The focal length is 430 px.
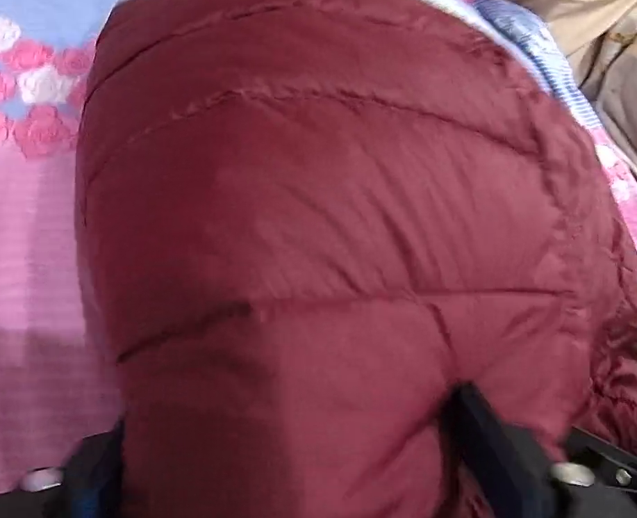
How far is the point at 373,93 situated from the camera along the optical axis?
0.422ft

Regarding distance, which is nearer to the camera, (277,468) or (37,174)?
(277,468)

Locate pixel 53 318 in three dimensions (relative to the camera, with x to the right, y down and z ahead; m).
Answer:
(-0.091, 0.019, 0.126)

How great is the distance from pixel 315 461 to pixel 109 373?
0.086m

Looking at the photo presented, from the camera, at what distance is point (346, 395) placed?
85mm

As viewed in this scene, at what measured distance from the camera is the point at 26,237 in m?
0.136

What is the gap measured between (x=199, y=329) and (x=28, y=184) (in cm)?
12.5

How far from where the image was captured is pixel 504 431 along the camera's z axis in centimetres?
8.3

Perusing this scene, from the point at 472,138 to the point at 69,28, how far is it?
233mm

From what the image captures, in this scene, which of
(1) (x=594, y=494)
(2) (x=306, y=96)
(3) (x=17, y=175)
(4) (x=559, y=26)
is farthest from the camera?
(4) (x=559, y=26)

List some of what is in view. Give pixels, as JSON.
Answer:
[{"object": "maroon puffer jacket", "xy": [340, 253]}]

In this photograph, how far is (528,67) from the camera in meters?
0.484

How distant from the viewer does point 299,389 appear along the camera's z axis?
0.081m

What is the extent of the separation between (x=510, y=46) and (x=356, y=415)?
0.585 meters

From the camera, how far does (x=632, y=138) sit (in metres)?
0.528

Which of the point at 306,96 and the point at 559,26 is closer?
the point at 306,96

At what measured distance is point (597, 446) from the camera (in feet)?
0.453

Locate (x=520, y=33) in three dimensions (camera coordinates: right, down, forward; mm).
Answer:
(287, -322, 495)
